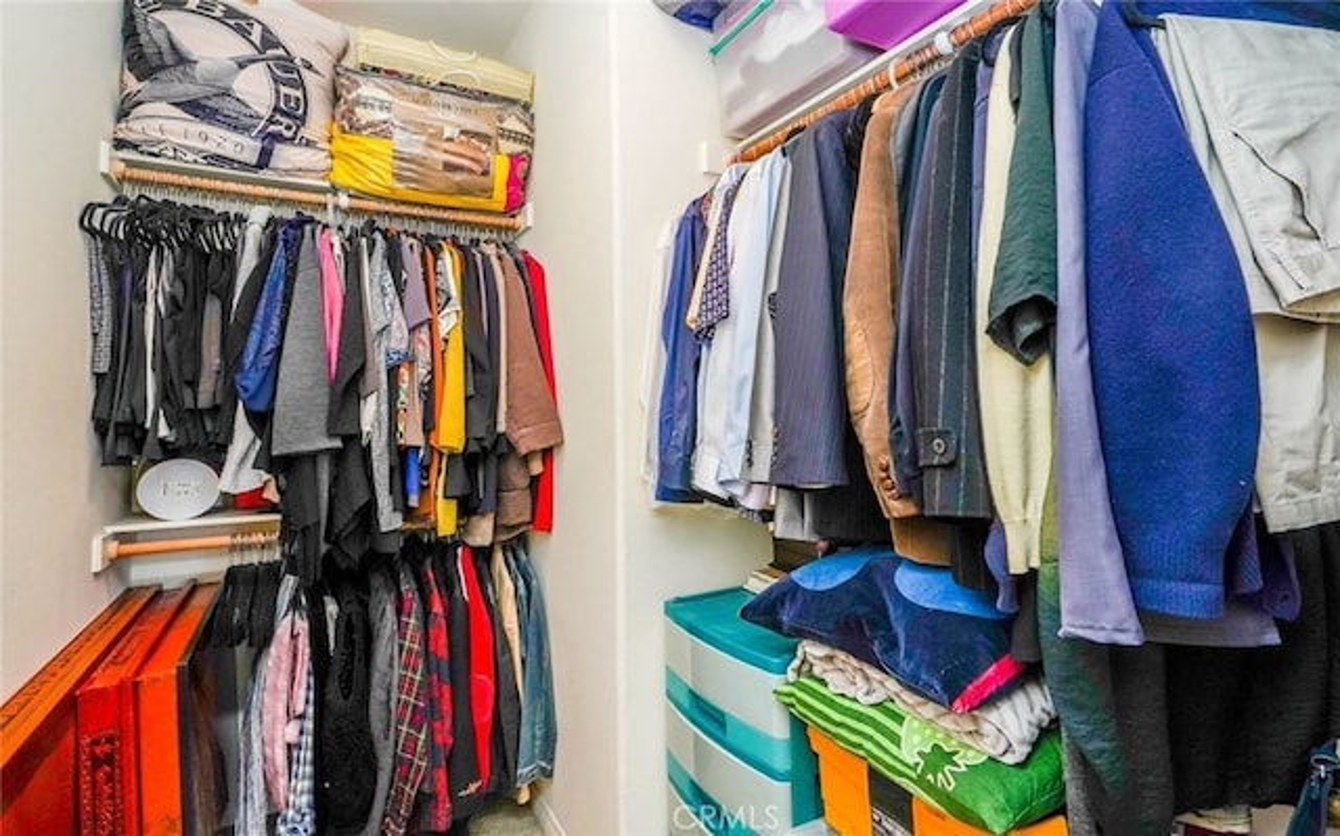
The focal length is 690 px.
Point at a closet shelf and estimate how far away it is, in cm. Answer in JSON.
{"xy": [283, 191], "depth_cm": 195.7}
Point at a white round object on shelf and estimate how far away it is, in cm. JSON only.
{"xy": [176, 489], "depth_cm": 187.4}
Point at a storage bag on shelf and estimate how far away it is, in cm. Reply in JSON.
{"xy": [419, 143], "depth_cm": 202.6}
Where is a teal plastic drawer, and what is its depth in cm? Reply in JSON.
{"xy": [744, 734], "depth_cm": 143.0}
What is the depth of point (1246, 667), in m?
1.008
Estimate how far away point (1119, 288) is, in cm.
89.4
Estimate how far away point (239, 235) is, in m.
1.798
